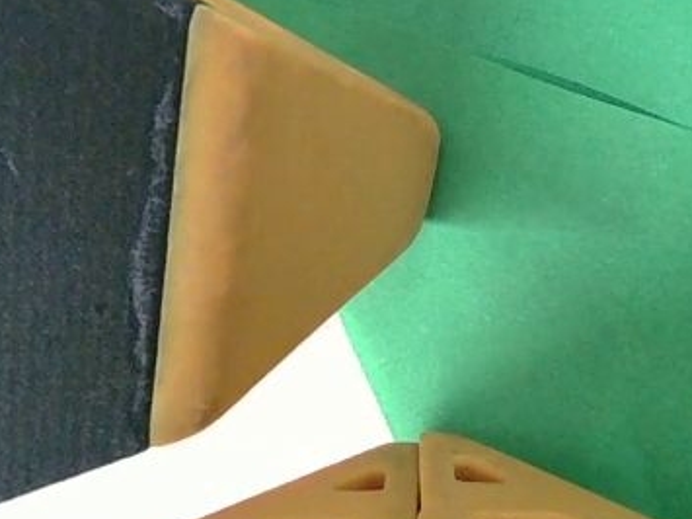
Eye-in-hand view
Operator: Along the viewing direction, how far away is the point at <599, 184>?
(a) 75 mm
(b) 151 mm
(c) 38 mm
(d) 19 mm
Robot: (a)
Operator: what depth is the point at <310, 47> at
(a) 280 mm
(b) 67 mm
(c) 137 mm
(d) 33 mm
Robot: (b)
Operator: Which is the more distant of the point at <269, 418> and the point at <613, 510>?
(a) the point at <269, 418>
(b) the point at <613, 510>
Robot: (a)
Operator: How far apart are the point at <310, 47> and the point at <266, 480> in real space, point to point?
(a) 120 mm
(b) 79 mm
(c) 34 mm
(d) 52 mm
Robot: (b)
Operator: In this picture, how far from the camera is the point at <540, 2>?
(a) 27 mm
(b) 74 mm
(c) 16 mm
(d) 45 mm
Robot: (b)
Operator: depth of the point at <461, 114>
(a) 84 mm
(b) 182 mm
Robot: (a)
